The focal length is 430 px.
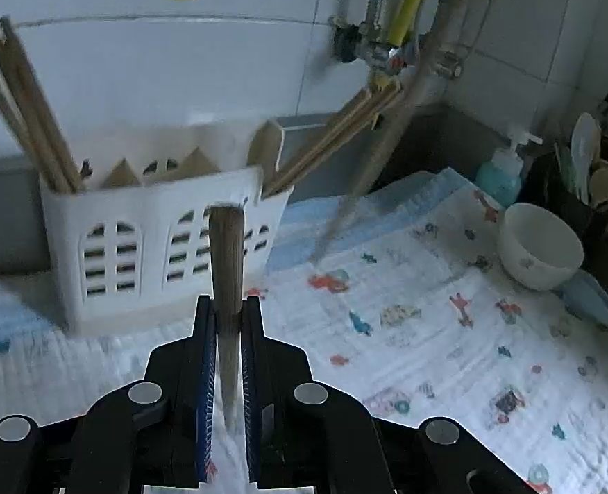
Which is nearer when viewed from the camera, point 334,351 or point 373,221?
point 334,351

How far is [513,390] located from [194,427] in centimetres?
37.9

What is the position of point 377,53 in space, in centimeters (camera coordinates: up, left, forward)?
(19.6, -8.2, 40.7)

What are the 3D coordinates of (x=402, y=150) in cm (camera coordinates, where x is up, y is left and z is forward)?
(13.8, -14.9, 61.2)

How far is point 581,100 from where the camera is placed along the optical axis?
64.6 centimetres

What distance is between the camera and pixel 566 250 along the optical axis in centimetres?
50.1

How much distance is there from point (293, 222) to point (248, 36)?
21.6 centimetres

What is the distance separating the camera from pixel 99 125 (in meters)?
0.321

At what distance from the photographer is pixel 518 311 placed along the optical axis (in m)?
0.455

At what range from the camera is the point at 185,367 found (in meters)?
0.092

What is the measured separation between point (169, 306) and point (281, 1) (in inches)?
11.81

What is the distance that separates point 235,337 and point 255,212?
20.4 cm

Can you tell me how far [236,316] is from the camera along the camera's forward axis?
129mm

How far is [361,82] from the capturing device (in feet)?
1.666

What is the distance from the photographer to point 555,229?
0.522 m

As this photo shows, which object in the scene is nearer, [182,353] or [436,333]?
[182,353]

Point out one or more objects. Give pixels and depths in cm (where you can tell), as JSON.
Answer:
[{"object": "printed cloth", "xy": [400, 343], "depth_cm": 38.2}, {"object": "soap bottle", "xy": [500, 175], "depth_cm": 54.8}, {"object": "utensil pot", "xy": [576, 208], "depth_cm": 51.3}, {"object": "white bowl", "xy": [538, 245]}, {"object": "white utensil holder", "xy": [156, 238], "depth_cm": 27.5}, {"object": "wooden chopstick", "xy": [226, 266]}]

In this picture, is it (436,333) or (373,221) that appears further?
(373,221)
